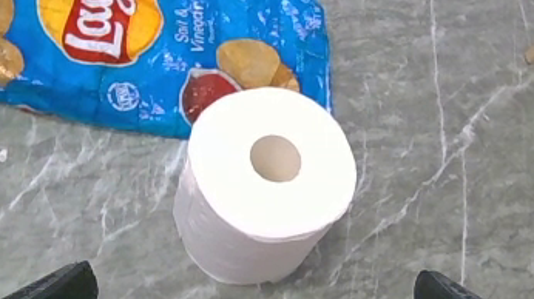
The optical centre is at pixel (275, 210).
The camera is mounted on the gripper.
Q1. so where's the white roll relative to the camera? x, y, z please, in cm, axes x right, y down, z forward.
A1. [-0.4, -2.3, 41.0]

